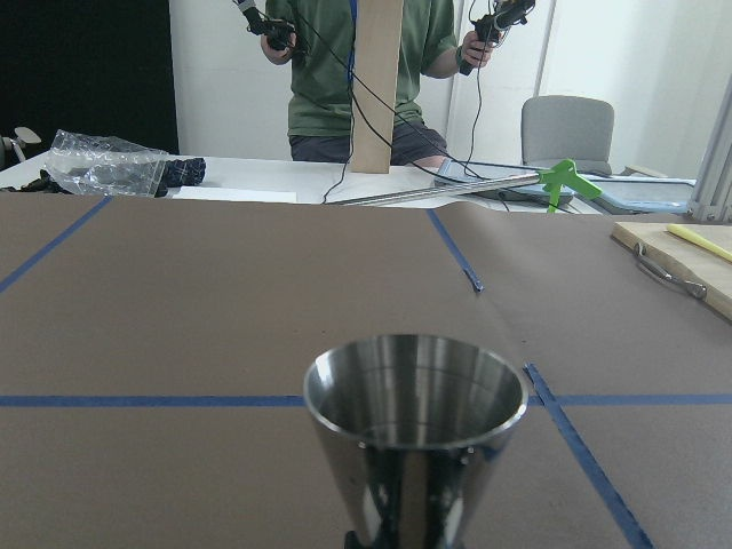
Operator: How big is the depth gap between the spot at pixel (16, 268) and the spot at pixel (645, 446)?
Robot: 6.2 inches
Operator: Which of the spot at pixel (422, 185) and the spot at pixel (649, 398) is at the front, depth-wise?
Robot: the spot at pixel (649, 398)
Operator: Along the viewing direction, how far away is the spot at pixel (140, 153)?
Robot: 35.6 inches
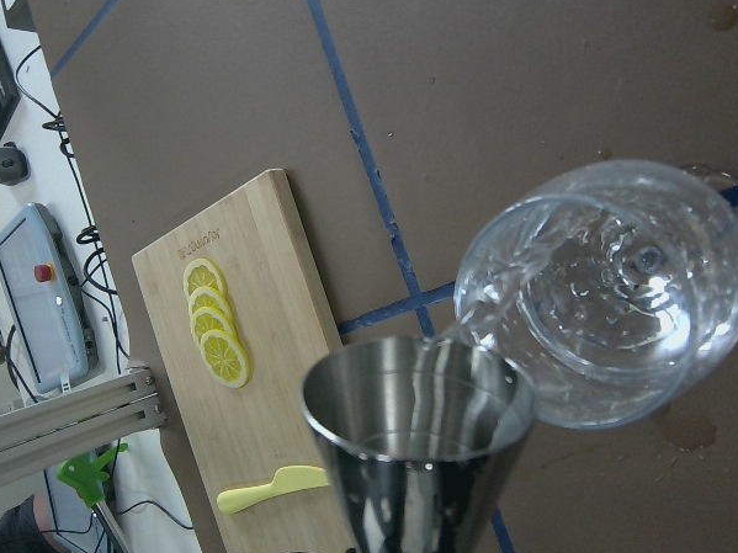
Operator: How big is the depth gap between the spot at pixel (605, 466) and the spot at pixel (359, 389)?
Robot: 6.9 inches
Operator: Which of the spot at pixel (391, 326) and the spot at pixel (569, 455) is at the front, depth-wise?
Robot: the spot at pixel (569, 455)
Operator: Along the viewing direction, how far away is the spot at pixel (440, 256)?
Robot: 15.7 inches
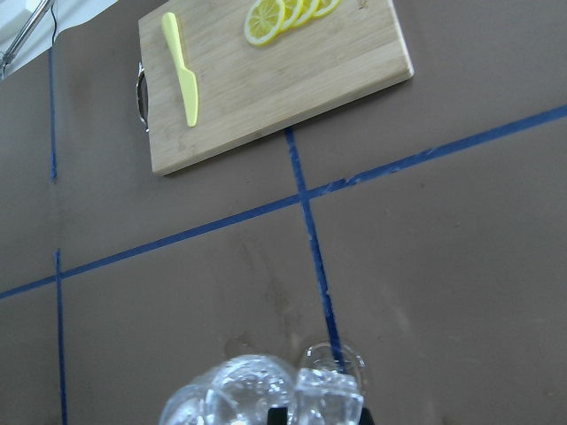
Operator: How big is the depth gap between the spot at pixel (318, 191) and the spot at pixel (535, 215)?
Robot: 3.7 inches
Operator: Which of the spot at pixel (205, 291) and the spot at pixel (402, 85) is at the front, depth-wise?
Robot: the spot at pixel (402, 85)
Operator: Along the viewing direction, how far away is the spot at pixel (416, 312)?
Robot: 14.4 inches
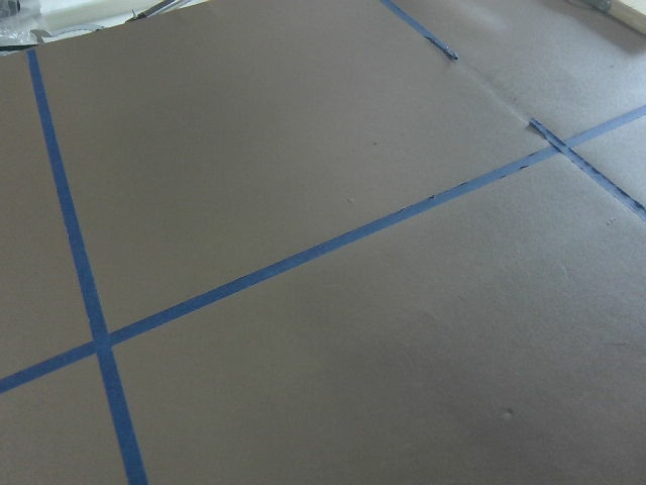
Operator: Which of the spot at pixel (490, 154) and the spot at pixel (237, 343) is at the front, depth-wise?
Robot: the spot at pixel (237, 343)
Operator: Along the viewing direction, how far away is the spot at pixel (290, 387)?
Robot: 11.6 inches
